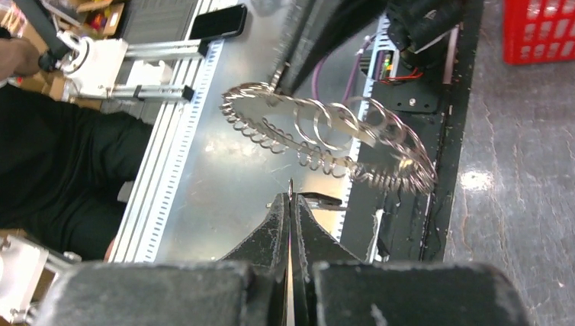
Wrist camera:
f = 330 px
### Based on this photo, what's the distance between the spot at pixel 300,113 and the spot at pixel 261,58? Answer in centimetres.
around 54.3cm

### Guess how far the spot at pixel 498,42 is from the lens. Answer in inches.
around 18.5in

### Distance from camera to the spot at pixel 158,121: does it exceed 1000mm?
no

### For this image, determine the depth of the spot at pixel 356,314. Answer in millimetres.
around 31mm

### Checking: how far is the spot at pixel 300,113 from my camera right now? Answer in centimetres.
around 15.7cm

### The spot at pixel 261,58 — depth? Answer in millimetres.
around 662mm

